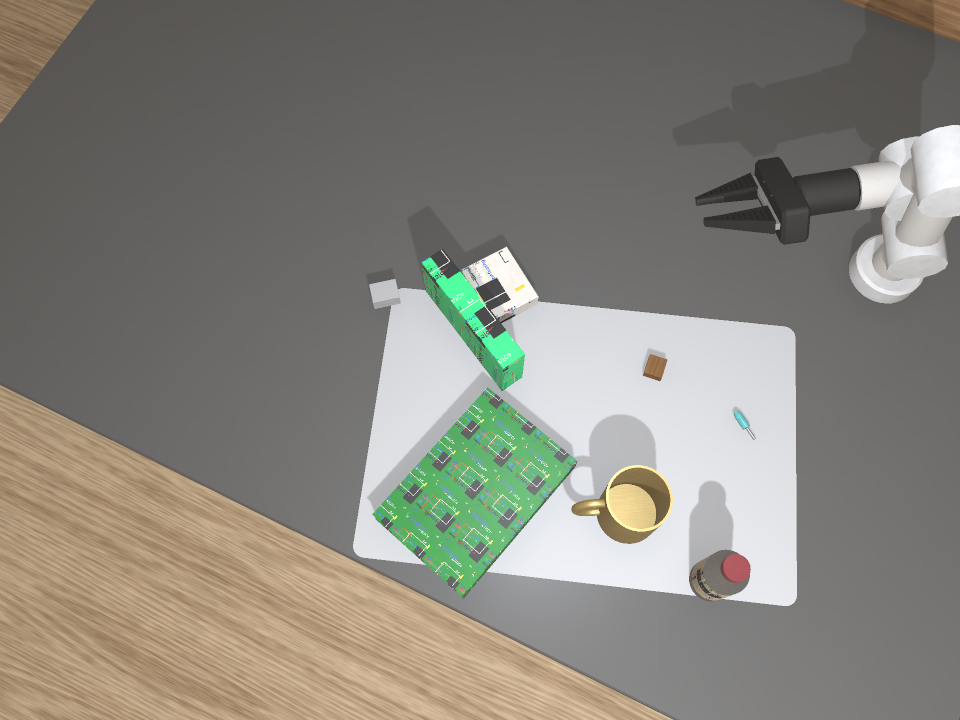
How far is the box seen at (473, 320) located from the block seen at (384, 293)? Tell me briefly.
Best guess: 15.6 centimeters.
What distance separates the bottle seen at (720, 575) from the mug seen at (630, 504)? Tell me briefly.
Somewhere around 16.6 centimeters.
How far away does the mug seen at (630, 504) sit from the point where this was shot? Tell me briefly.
Looks like 113.8 centimeters.
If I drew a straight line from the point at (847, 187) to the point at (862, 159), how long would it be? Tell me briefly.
About 27.9 centimeters apart.
